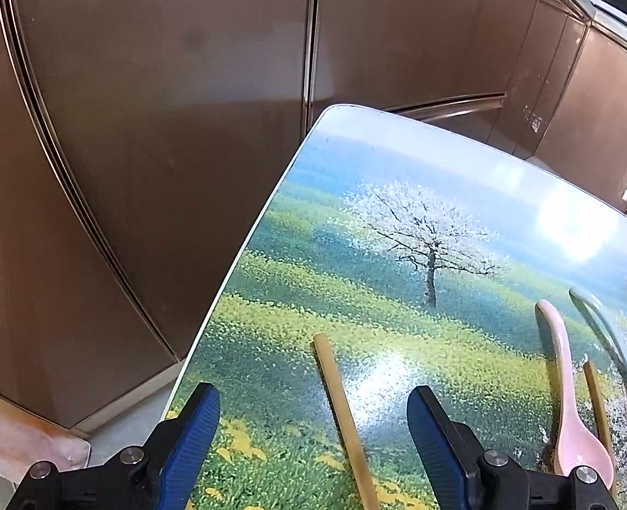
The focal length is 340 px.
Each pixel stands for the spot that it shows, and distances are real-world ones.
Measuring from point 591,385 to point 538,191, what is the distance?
8.74 inches

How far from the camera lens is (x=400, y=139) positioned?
0.330 meters

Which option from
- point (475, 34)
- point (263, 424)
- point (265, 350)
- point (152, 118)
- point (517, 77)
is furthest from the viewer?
point (517, 77)

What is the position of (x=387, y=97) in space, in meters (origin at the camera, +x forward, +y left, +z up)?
(0.429, -0.102, 0.222)

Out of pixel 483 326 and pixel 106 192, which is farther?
pixel 106 192

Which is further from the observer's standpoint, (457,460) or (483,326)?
(483,326)

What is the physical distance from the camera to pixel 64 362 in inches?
13.57

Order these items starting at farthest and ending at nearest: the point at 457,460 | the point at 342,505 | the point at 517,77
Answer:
the point at 517,77 > the point at 342,505 > the point at 457,460

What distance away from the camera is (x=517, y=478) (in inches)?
2.28

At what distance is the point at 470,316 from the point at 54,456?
2.149 ft

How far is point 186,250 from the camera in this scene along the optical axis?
1.278ft

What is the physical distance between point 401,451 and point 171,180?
30.5 centimetres

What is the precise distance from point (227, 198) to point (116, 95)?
185mm

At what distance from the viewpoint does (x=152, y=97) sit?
0.793 feet

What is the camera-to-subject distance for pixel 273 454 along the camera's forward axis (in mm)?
142

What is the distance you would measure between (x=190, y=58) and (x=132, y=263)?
226 mm

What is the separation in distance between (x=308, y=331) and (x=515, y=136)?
1.002 meters

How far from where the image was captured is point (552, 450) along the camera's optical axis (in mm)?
143

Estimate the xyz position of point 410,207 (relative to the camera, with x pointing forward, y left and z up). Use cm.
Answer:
(26.2, -7.7, 3.9)

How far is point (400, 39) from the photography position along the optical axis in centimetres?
36.0

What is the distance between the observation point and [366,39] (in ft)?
1.096

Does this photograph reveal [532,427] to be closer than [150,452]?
No

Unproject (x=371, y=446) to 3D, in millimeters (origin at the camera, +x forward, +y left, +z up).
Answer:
(148, -30, -95)
